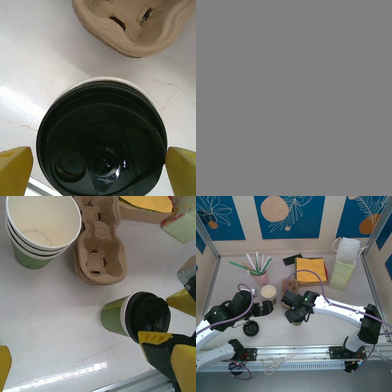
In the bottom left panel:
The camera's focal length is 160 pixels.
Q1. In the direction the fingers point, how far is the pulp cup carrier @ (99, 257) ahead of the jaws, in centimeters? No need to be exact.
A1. 28

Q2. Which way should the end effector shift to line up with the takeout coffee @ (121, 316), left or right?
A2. right

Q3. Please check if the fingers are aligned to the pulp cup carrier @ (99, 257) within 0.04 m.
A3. yes

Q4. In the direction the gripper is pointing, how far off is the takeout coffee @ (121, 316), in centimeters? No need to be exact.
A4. 15

